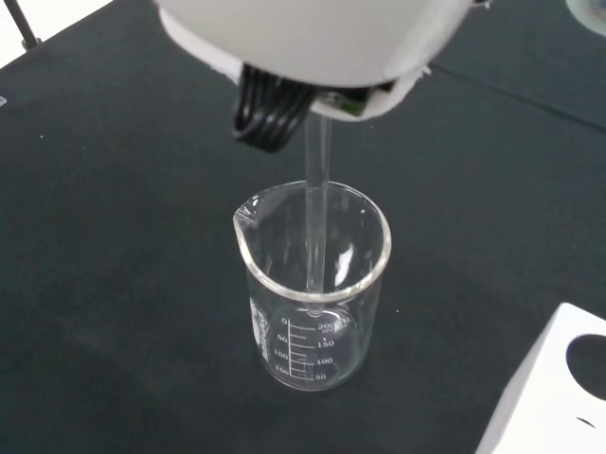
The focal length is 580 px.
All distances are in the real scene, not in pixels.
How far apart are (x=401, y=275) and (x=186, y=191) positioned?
0.16m

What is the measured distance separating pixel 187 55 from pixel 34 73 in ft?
0.42

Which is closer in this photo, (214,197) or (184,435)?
(184,435)

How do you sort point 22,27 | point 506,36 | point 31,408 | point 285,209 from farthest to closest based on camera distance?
point 22,27
point 506,36
point 31,408
point 285,209

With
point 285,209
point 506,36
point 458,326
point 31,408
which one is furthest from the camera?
point 506,36

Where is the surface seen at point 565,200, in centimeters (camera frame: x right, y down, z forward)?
(18.0, -1.9, 40.3)

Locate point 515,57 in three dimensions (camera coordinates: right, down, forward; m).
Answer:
(0.184, -0.150, 0.513)

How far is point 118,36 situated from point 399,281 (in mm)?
353

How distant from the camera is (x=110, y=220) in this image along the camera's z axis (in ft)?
1.28

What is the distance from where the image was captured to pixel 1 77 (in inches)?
19.34

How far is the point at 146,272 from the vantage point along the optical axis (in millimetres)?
363

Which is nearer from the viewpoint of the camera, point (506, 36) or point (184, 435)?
point (184, 435)

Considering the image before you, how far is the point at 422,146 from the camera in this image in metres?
0.44

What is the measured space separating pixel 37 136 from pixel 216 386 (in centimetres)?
25.5

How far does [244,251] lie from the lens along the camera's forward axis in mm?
252

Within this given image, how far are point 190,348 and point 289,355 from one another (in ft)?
0.24

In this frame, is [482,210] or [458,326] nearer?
[458,326]

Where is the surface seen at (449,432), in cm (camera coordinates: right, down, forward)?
(7.4, 10.6, 29.9)

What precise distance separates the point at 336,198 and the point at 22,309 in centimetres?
20.5

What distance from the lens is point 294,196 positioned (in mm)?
283

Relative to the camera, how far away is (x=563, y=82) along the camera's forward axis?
1.603 feet

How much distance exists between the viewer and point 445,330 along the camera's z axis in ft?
1.11

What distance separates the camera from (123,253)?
372mm
